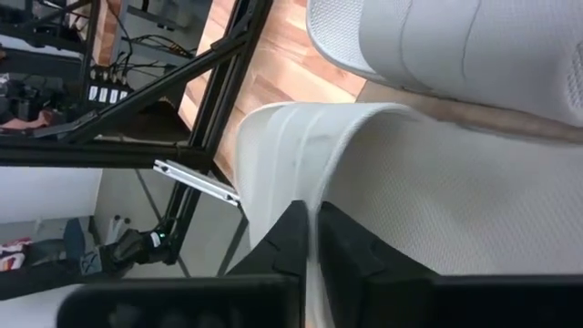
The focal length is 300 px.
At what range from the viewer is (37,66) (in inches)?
52.91

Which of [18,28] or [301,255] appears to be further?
[18,28]

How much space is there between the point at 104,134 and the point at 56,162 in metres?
0.070

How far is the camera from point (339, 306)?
3.01 inches

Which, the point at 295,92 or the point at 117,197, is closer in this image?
the point at 295,92

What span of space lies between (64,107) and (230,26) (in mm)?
1333

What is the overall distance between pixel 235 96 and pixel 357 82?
0.800 ft

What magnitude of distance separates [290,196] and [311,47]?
331mm

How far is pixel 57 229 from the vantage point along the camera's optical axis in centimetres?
345.5

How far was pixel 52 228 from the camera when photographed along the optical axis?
3.461m

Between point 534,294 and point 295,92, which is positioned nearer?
point 534,294

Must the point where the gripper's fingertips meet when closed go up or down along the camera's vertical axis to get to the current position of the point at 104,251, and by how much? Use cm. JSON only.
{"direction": "down", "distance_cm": 15.0}

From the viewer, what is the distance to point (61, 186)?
139.36 inches

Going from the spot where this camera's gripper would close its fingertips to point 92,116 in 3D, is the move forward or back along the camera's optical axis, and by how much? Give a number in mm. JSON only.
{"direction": "forward", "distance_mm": 297}

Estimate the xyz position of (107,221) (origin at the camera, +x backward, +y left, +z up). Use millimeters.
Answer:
(-3765, 2318, -769)

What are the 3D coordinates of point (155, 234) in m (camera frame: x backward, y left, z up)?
(-0.637, 0.289, -0.157)

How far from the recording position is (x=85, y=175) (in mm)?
3652

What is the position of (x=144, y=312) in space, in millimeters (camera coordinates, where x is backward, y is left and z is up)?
(-34, 17, -18)

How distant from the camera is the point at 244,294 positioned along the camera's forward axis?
0.113 feet

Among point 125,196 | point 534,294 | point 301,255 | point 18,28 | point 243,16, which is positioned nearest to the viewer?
point 534,294

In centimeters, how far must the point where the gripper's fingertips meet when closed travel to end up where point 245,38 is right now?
42.1

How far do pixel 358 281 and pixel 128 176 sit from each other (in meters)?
3.725

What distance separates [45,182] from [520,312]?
4.459m

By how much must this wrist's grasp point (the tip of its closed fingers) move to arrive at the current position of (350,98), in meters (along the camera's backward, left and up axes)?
(-0.245, -0.063, 0.094)

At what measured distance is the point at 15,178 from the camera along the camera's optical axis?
3235 mm

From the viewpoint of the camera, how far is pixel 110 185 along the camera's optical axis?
375.3 cm

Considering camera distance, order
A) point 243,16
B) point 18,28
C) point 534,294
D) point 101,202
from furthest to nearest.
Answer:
point 101,202 → point 18,28 → point 243,16 → point 534,294
